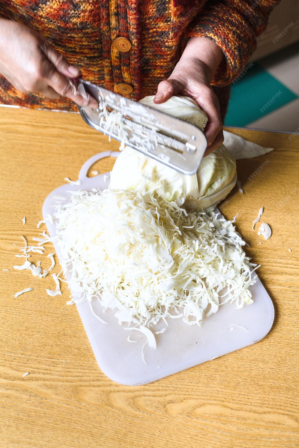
Is it more than 140 centimetres from the camera to the white plastic cutting board at pixel (175, 335)? Write 1 for yes and 0 for no. -> 0
How far is point (279, 309) from me, looking through this camera in cm? Number only. -> 70.3
How far is the mandoline slicer at pixel (145, 129) from me, looking through this camera in cm? Number only. -> 67.3
what is distance of the cut cabbage half at pixel (170, 178) to the camera
Answer in cm. Number only. -> 74.8
